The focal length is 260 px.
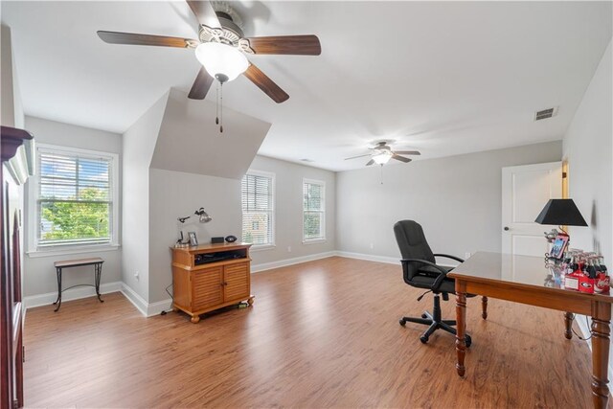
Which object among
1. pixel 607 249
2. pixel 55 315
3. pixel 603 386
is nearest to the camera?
pixel 603 386

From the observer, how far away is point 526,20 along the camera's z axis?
162 centimetres

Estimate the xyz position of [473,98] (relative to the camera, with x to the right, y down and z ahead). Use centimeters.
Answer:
(176, -112, 271)

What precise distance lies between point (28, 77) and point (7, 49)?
0.75m

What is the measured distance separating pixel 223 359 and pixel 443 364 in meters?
1.83

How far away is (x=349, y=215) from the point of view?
711cm

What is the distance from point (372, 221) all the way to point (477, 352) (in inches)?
175

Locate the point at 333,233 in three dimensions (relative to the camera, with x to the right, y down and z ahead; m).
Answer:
(0.78, 0.82, 7.35)

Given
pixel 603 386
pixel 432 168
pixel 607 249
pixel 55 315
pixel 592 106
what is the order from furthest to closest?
pixel 432 168, pixel 55 315, pixel 592 106, pixel 607 249, pixel 603 386

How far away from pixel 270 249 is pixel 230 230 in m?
1.81

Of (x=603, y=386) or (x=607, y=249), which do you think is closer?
(x=603, y=386)

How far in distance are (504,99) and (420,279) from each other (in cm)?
210

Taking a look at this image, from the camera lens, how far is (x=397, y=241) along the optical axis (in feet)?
9.03

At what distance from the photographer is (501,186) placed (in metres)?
4.79

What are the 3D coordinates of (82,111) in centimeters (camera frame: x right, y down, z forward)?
(-275, -114, 317)

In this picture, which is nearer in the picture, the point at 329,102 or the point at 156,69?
the point at 156,69

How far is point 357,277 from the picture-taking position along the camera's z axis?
16.1ft

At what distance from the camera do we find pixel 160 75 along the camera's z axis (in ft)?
7.57

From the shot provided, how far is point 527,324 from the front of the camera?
2840 mm

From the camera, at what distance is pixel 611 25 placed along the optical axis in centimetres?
167

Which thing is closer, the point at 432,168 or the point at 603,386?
the point at 603,386

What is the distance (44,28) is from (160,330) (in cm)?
271

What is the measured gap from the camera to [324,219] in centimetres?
704
